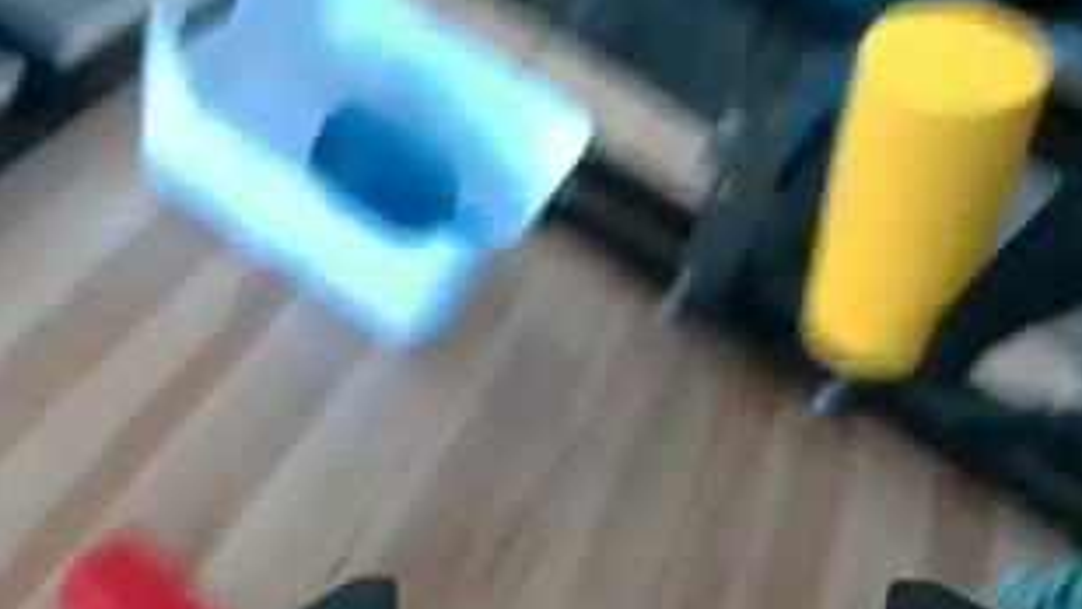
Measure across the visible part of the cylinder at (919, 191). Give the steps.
Actual span ≈ 3.1 cm
Edges: (830, 161), (999, 218)
Span in the image = √((999 − 830)² + (218 − 161)²) = 178 px
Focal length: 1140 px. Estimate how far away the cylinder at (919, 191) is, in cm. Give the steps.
Depth = focal length × actual span ÷ span in the image = 1140 × 3.1 ÷ 178 = 19.9 cm
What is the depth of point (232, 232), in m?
0.565
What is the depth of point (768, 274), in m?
0.662
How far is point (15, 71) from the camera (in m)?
0.540
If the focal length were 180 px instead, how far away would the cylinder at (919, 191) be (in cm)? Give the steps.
Depth = focal length × actual span ÷ span in the image = 180 × 3.1 ÷ 178 = 3.1 cm
